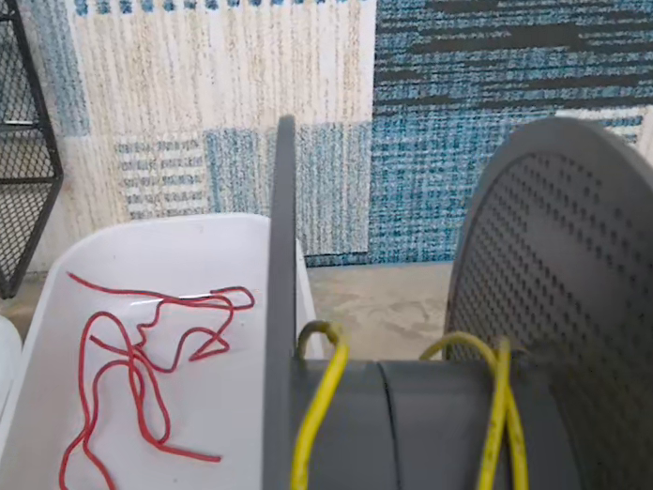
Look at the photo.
What's the z-distance of the surface at x=121, y=393 from the camera? Answer: 0.386 m
which of the surface at x=605, y=208 and the surface at x=82, y=157 does the camera see from farther away Answer: the surface at x=82, y=157
What is the Euclidean distance between the surface at x=273, y=68 and the surface at x=605, y=208? Answer: 0.372 m
what is distance of the surface at x=273, y=68 to the camera Answer: 0.455 m
